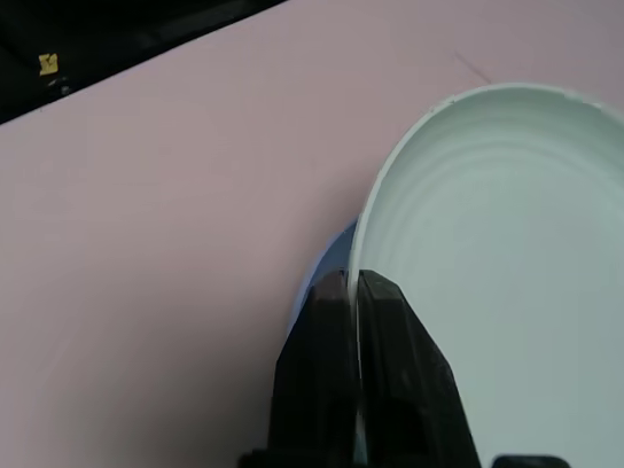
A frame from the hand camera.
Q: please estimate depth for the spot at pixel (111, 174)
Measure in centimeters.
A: 21.0 cm.
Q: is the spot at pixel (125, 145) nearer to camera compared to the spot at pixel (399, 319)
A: No.
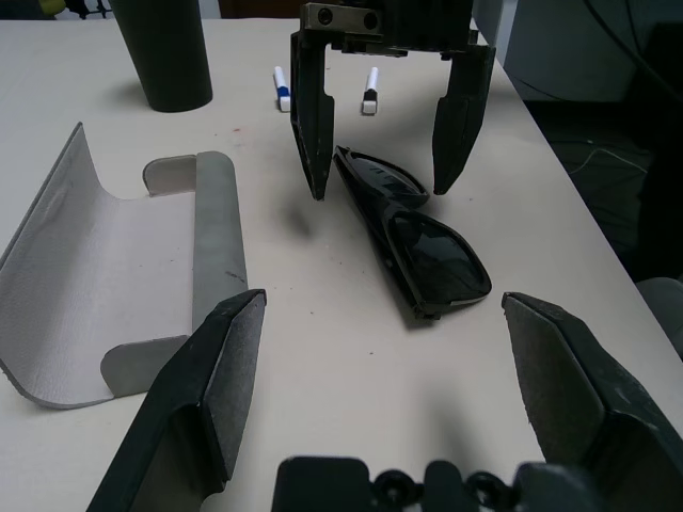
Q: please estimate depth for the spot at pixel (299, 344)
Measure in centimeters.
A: 18.1 cm.
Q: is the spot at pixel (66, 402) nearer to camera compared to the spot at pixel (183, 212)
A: Yes.
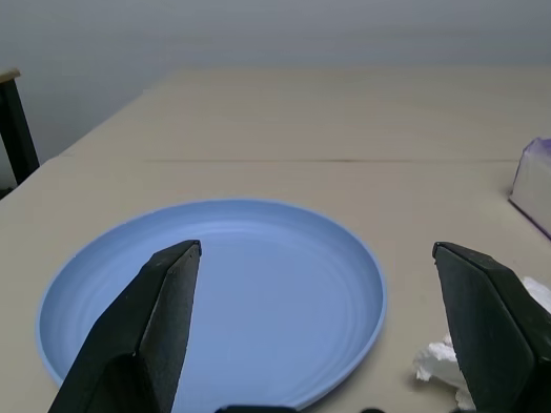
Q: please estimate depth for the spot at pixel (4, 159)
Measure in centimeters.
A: 157.4 cm.
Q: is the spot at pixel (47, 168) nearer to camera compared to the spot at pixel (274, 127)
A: Yes.
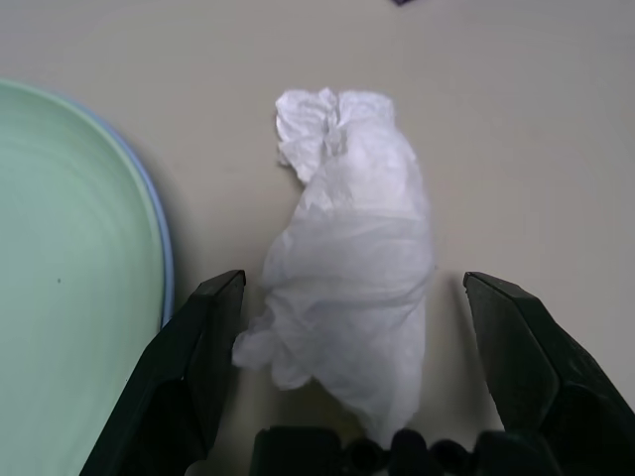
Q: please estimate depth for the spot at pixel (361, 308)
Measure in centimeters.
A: 9.9 cm.
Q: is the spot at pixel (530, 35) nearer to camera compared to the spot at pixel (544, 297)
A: No.
